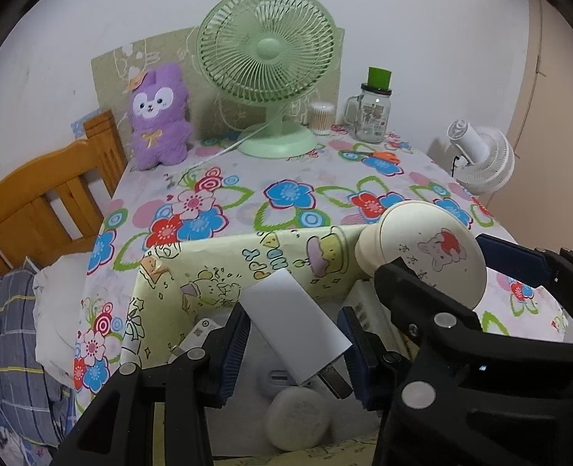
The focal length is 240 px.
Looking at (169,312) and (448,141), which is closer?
(169,312)

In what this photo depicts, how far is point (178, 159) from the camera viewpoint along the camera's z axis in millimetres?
434

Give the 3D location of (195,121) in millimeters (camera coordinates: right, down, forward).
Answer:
(-215, -268, 494)

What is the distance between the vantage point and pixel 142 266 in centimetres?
13.6

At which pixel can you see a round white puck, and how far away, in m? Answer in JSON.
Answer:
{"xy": [299, 423], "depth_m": 0.126}

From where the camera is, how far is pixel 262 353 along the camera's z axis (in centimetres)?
18.5

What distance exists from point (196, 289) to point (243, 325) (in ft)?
0.30

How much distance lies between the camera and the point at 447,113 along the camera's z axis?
0.67 m

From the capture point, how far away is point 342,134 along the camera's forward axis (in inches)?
21.67

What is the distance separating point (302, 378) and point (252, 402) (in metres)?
0.12

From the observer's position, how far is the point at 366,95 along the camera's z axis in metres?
0.45

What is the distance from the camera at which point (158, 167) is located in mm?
437

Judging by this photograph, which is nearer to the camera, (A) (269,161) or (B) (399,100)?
(A) (269,161)

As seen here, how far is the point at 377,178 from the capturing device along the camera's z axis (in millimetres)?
402

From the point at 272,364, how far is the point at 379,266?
0.432 ft

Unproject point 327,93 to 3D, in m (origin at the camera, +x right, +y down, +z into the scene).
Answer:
(0.105, -0.367, 0.544)

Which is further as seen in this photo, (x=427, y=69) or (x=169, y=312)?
(x=427, y=69)

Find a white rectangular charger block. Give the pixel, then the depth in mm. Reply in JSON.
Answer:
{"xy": [295, 328], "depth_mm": 87}

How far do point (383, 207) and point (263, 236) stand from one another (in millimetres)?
249

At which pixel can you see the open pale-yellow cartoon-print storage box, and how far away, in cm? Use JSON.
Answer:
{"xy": [228, 264], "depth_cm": 16.1}
